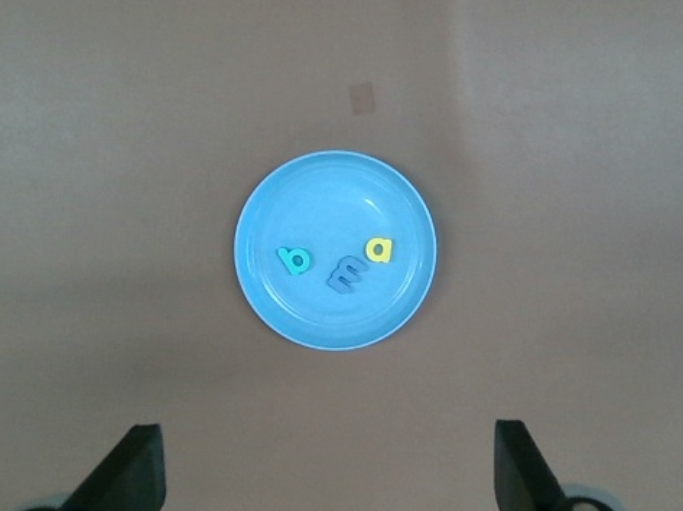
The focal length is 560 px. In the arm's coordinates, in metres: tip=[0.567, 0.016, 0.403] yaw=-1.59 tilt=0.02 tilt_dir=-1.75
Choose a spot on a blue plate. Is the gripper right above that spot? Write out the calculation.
Blue plate: pixel (335, 240)
Spot straight below the gripper: (349, 246)
Gap right in the image ≈ -0.013 m
Gap up in the image ≈ 0.007 m
Image right, in the arm's axes = (cos(yaw), sin(yaw)) = (cos(-1.59), sin(-1.59)) = (-0.019, -1.000)
Image up, in the arm's axes = (-sin(yaw), cos(yaw)) = (1.000, -0.019)
Move = gap right · image right + gap up · image up = -0.013 · (-0.019, -1.000) + 0.007 · (1.000, -0.019) = (0.007, 0.013) m
Goal = tip + move = (0.567, 0.016) + (0.007, 0.013) = (0.574, 0.029) m
Distance to move = √(0.007² + 0.013²) = 0.015 m
Lined up (within 0.02 m)? 0.015 < 0.02, so yes
